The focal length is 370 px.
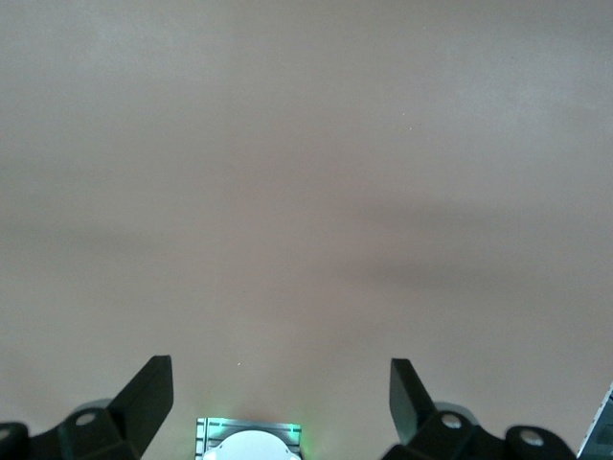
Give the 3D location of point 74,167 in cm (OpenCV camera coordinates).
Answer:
(-34.2, -9.4, 53.5)

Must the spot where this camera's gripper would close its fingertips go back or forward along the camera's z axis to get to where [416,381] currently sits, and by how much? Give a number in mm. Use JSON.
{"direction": "back", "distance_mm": 36}

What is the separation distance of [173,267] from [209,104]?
25.8 centimetres

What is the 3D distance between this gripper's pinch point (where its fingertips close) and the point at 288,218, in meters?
0.416

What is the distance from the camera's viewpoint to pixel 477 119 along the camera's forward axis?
536mm

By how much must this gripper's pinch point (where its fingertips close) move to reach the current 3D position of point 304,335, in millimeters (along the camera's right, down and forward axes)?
(2, 121, 477)

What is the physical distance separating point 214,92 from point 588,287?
68.9 centimetres

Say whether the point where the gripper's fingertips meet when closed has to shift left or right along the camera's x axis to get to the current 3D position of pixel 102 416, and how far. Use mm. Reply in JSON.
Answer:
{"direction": "left", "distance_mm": 52}

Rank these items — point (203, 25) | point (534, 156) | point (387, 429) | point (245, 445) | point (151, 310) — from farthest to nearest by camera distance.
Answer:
point (387, 429)
point (245, 445)
point (151, 310)
point (534, 156)
point (203, 25)

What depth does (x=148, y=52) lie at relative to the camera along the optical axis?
0.492 meters

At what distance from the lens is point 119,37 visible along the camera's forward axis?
48.5 centimetres

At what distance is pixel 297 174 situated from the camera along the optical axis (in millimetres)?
551

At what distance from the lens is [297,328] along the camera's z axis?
63.5cm

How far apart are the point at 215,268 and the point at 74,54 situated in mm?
354

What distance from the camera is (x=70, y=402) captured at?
665 mm

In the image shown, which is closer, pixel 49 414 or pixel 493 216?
pixel 493 216

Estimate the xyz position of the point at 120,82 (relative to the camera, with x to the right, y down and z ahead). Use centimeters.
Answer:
(-25.8, -20.3, 50.2)

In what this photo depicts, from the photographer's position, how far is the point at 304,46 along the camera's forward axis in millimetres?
496

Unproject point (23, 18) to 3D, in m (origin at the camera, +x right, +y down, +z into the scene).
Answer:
(-0.368, -0.274, 0.475)

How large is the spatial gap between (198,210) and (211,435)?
44.7 centimetres

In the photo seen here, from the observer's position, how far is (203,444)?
28.01 inches

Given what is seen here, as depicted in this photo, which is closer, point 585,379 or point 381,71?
point 381,71

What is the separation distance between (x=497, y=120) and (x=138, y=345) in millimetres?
680

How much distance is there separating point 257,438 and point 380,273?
0.384 m

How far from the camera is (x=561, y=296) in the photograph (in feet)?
2.089

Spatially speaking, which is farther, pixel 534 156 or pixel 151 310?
pixel 151 310

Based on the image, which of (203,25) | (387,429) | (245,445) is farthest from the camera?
(387,429)
